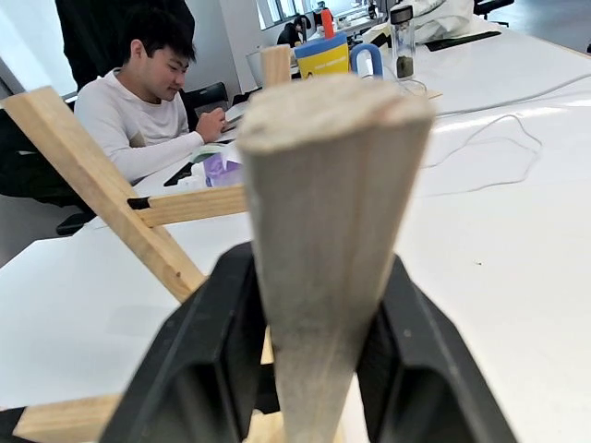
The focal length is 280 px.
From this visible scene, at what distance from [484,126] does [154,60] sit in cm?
93.5

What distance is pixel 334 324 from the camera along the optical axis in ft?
0.203

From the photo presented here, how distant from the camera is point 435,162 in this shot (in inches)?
18.20

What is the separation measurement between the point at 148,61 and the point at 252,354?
109.1cm

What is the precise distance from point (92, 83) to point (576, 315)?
1193mm

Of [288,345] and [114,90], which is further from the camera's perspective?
[114,90]

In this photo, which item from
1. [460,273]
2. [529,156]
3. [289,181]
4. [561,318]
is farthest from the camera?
[529,156]

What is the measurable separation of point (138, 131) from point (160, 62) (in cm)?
22.6

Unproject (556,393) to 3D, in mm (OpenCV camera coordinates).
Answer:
(177, 109, 190)

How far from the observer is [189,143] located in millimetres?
924

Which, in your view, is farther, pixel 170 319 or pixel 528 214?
pixel 528 214

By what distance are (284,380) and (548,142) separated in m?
0.536

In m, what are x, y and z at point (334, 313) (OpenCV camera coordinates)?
(0.008, 0.017, 0.060)

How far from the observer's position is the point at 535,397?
0.192 metres

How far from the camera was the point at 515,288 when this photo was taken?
0.257 metres

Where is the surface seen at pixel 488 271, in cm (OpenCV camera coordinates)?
(18.7, 3.6, 27.8)

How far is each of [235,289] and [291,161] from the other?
0.034m

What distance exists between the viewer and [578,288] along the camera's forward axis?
0.787 feet

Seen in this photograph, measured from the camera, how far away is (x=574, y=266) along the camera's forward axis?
256 mm

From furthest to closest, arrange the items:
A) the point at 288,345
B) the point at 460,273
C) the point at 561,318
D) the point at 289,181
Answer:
the point at 460,273 > the point at 561,318 > the point at 288,345 > the point at 289,181

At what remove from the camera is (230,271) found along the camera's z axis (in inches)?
2.71

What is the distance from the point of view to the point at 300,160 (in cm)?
4.4
